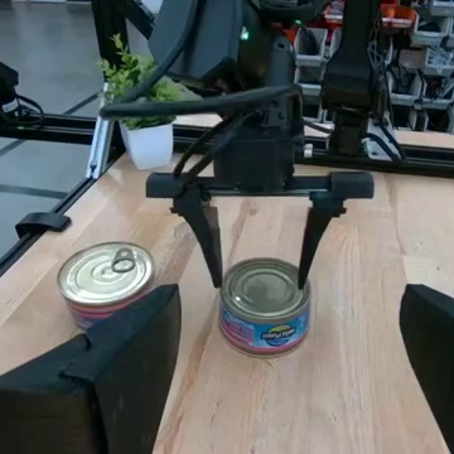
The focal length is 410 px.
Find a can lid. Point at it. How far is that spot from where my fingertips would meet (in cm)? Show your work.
Where the fingertips would meet: at (289, 298), depth ≈ 10.9 cm
Can lid: at (262, 295), depth ≈ 34.7 cm
Ahead = object depth − fingertip depth = 34.7 − 10.9 = 23.8 cm
Right of the fingertips ≈ 0.0 cm
Down from the fingertips ≈ 3.8 cm
Total distance = √(ahead² + right² + down²) = √(23.8² + 0.0² + 3.8²) = 24.1 cm
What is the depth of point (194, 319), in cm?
37.7
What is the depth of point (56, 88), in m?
3.166
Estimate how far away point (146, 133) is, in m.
0.577
